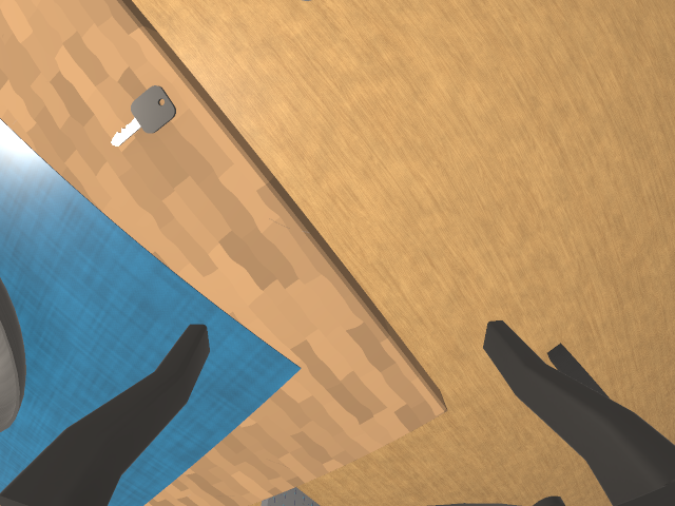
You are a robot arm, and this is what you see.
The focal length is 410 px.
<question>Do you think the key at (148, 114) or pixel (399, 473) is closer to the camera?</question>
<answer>key at (148, 114)</answer>
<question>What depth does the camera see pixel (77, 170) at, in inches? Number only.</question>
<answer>8.2</answer>
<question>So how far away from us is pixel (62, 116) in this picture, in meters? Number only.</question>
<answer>0.198</answer>
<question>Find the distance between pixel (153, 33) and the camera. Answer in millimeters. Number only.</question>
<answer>198</answer>
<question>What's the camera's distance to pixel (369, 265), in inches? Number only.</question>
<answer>48.7</answer>
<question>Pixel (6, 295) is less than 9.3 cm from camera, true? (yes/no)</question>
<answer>No.</answer>
